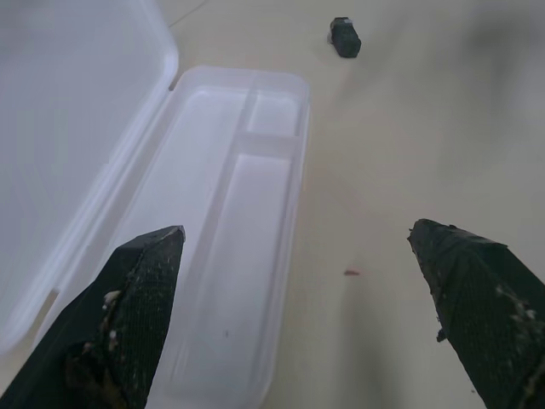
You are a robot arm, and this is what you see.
more distant of the point at (x=197, y=229) / the point at (x=158, y=256) - The point at (x=197, y=229).
the point at (x=343, y=29) vs the point at (x=524, y=290) closest - The point at (x=524, y=290).
the point at (x=524, y=290) to the point at (x=343, y=29) dist - 0.266 m.
the point at (x=219, y=276) distance to camera - 0.166 m.
the point at (x=364, y=280) depth - 0.163 m.
the point at (x=70, y=232) depth - 0.171 m.
